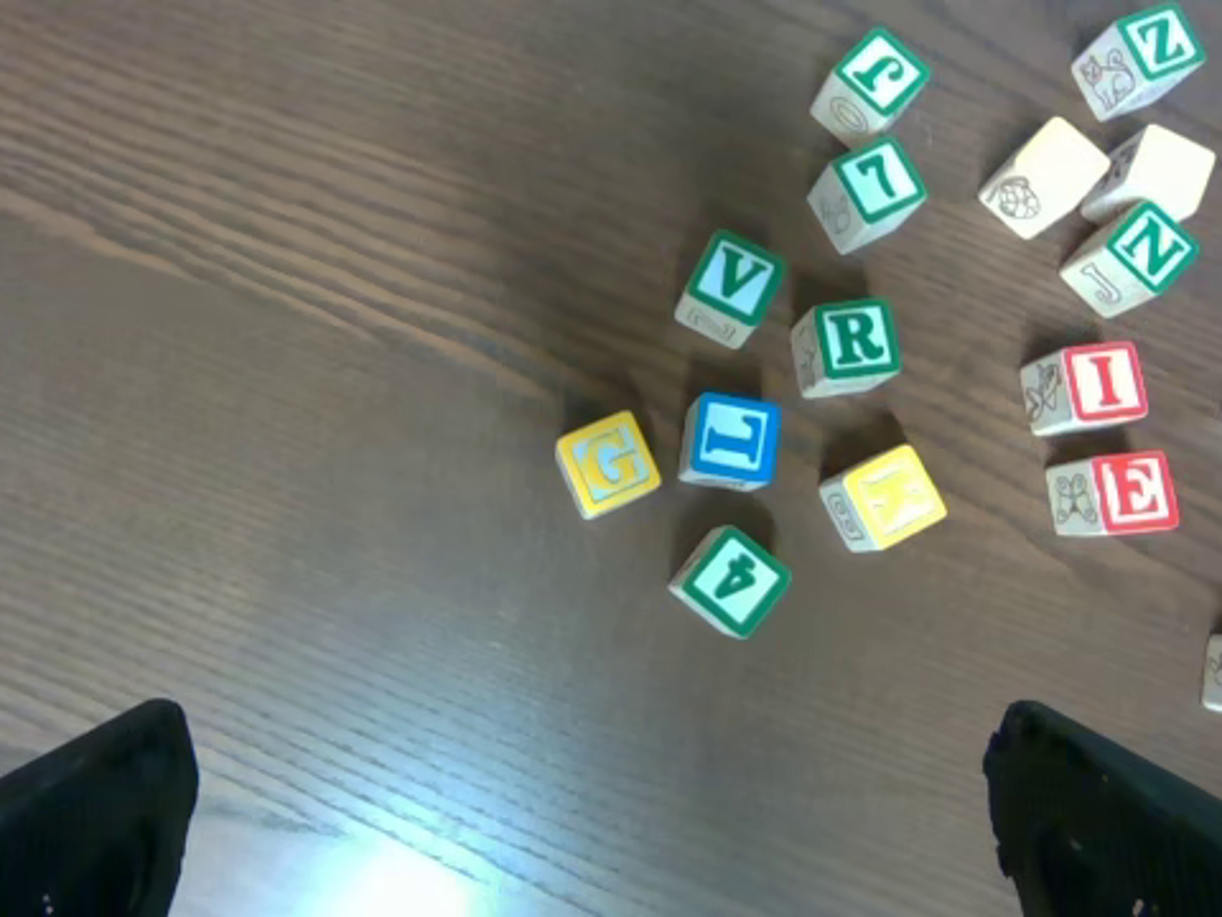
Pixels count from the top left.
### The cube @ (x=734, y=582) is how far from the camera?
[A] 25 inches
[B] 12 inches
[B] 12 inches

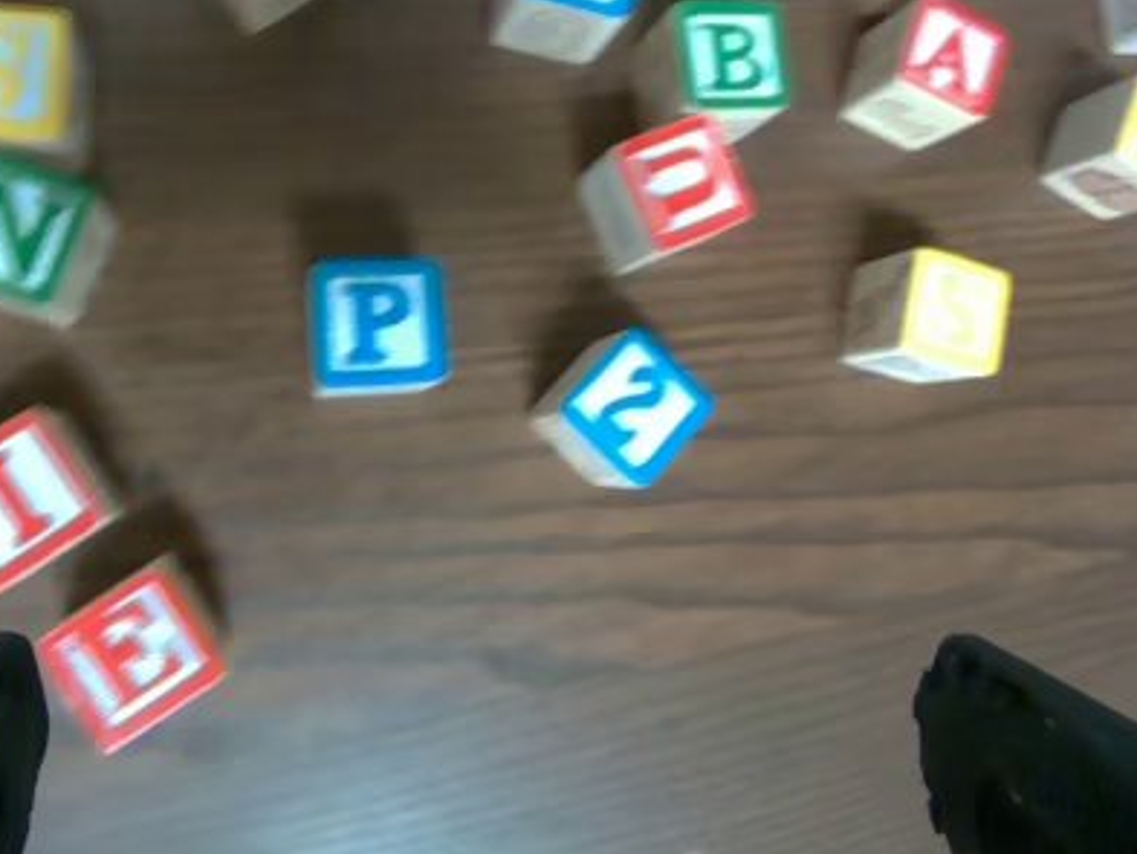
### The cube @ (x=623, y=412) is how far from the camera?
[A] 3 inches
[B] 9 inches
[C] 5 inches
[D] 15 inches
[B] 9 inches

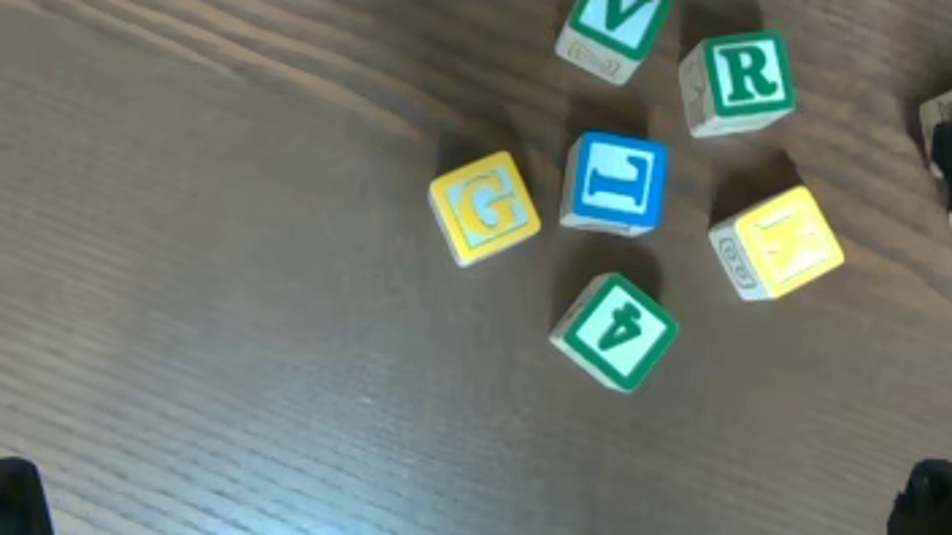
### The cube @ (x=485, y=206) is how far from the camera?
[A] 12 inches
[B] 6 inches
[A] 12 inches

